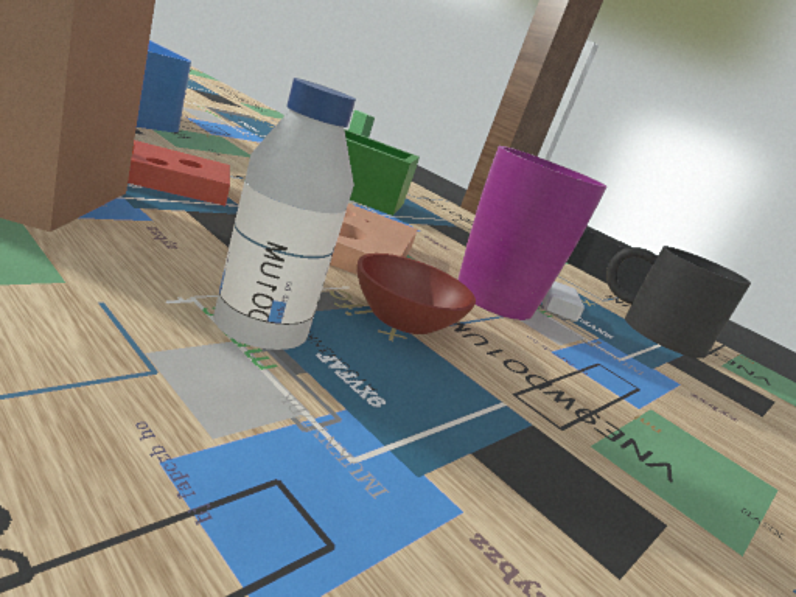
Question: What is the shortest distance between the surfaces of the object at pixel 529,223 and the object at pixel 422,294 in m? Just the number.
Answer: 0.047

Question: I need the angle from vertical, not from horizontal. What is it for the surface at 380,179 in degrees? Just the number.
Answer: 0

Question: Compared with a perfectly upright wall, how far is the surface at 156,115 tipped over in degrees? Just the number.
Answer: 0

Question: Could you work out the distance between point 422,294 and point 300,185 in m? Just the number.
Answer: 0.167

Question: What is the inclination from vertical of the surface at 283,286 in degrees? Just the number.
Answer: 0

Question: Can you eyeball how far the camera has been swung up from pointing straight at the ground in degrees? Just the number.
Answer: 69

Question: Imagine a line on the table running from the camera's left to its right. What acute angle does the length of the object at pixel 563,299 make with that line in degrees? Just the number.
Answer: 81

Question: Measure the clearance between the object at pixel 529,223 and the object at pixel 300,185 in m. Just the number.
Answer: 0.163

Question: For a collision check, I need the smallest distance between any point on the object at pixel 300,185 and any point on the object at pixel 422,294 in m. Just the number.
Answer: 0.039

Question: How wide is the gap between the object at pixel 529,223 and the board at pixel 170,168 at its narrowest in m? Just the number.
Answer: 0.201

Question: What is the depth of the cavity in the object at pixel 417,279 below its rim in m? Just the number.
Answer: 0.024

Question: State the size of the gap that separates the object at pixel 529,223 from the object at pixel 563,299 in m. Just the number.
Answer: 0.012

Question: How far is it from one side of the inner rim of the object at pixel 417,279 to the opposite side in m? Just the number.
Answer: 0.076

